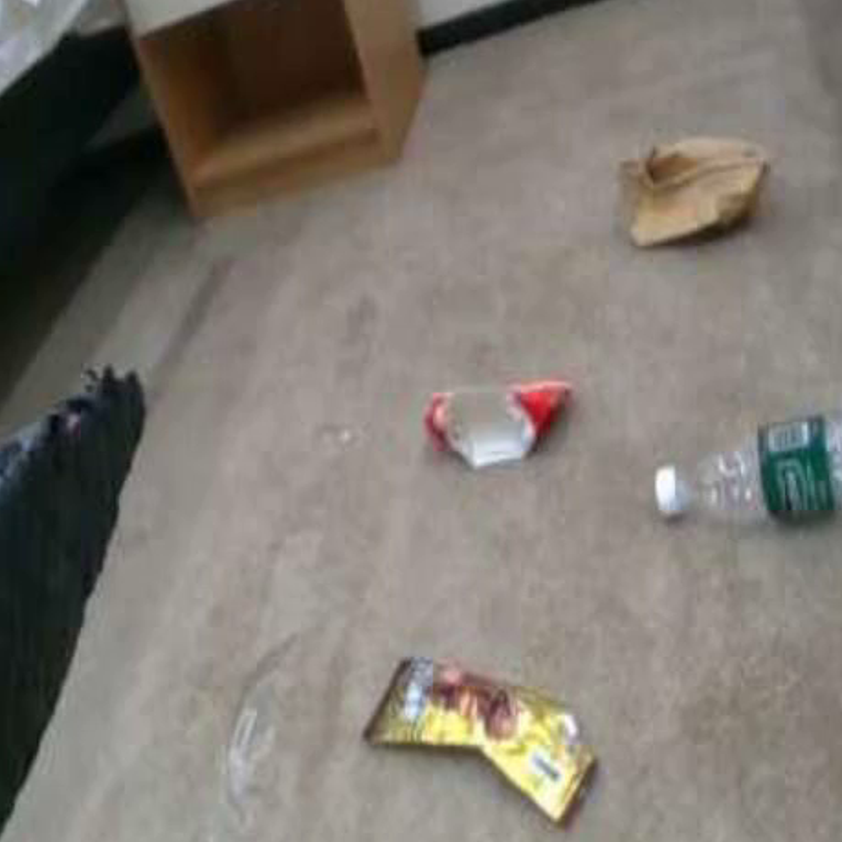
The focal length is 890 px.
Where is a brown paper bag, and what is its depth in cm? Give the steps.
Pixel: (690, 191)
Opposite edges: (622, 205), (766, 169)
Apparent size = √((766 - 622)² + (205 - 169)²) = 148 px
Real size ≈ 17.8 cm
Distance = focal length × real size / apparent size = 890 × 17.8 / 148 = 107.0 cm
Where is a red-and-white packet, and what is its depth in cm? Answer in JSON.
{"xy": [498, 421], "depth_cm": 94.5}
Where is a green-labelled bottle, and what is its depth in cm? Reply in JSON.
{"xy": [775, 466], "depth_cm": 73.8}
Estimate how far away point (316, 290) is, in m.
1.35
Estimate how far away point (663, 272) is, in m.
1.09
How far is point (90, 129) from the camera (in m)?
1.56
